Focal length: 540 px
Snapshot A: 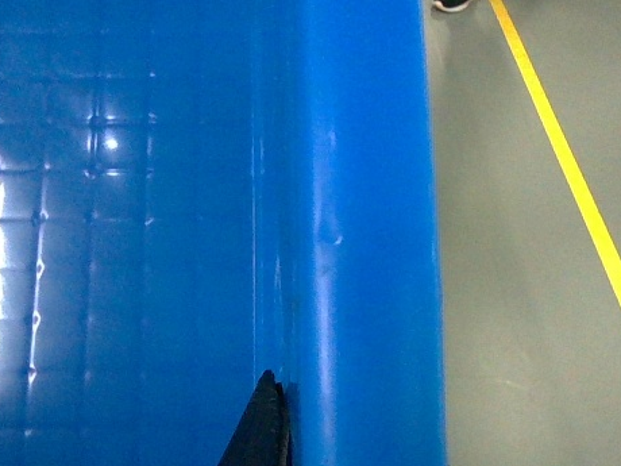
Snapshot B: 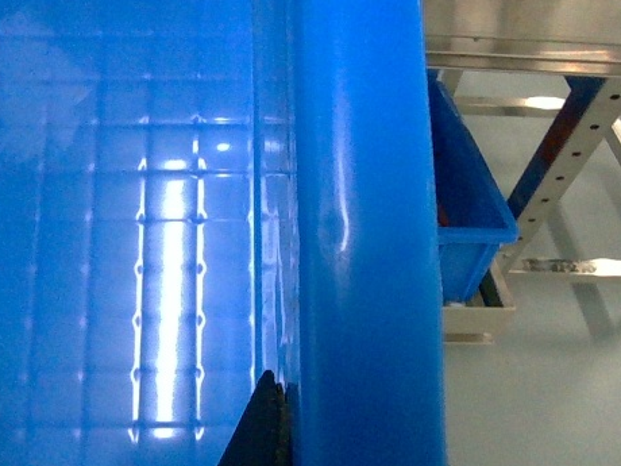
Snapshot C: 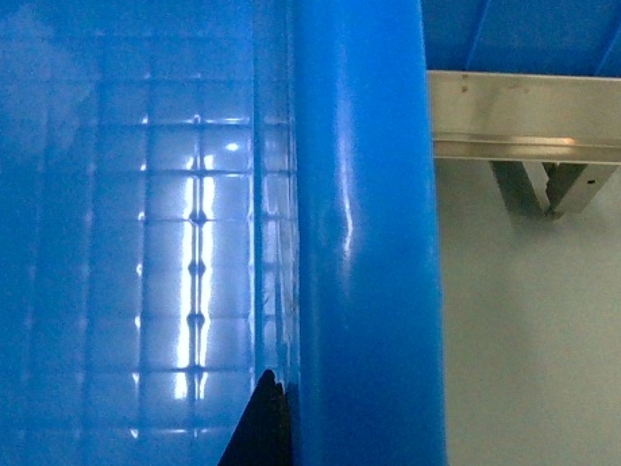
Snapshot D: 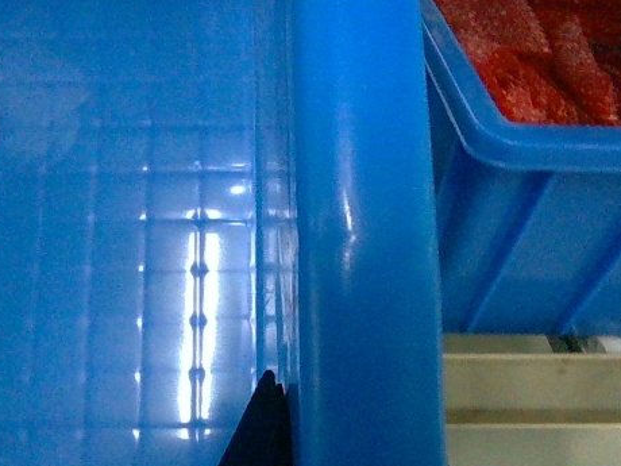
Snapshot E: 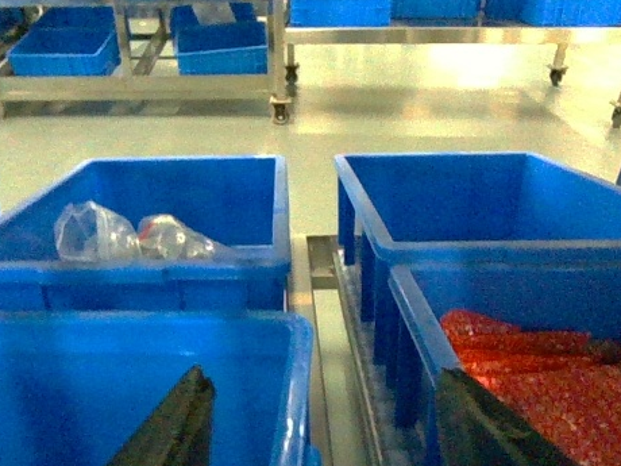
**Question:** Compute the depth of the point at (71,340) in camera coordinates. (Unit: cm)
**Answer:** about 39.6cm

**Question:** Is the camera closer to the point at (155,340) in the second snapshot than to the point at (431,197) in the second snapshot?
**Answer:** no

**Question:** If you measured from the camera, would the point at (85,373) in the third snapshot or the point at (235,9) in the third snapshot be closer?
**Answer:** the point at (85,373) in the third snapshot

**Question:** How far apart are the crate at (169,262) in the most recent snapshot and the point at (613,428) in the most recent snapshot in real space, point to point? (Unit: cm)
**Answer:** about 39.2cm

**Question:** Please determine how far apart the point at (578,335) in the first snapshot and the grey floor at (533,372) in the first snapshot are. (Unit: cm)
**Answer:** about 15.8cm

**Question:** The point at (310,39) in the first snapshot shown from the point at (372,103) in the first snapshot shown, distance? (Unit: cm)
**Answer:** about 1.2cm

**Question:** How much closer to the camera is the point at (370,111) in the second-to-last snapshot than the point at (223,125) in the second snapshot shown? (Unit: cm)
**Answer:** 17.2cm

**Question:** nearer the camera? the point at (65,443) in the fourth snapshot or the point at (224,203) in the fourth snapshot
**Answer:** the point at (65,443) in the fourth snapshot

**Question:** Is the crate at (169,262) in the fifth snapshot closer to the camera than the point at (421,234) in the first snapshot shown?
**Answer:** no

